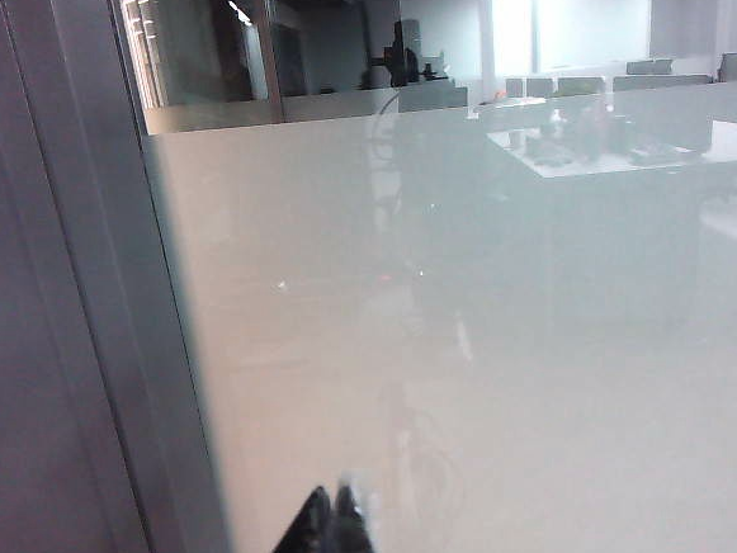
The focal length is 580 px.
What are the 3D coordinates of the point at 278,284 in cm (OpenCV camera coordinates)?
(-6.8, 0.6, 44.1)

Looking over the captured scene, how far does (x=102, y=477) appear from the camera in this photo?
1.494 feet

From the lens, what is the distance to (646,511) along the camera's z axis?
0.462 meters

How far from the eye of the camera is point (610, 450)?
450 millimetres

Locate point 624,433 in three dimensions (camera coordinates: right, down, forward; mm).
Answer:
(199, 122, 444)

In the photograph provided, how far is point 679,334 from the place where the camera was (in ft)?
1.357

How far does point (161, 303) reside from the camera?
44.9 cm

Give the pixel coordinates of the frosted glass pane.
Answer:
(485, 353)

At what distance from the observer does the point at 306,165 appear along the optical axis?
0.409 m

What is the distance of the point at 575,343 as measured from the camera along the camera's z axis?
426 mm

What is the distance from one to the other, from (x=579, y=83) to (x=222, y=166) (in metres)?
0.250

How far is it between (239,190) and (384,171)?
0.107 metres

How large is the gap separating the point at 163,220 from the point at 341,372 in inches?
7.01

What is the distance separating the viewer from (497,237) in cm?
40.8

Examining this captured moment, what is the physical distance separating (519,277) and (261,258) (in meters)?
0.191
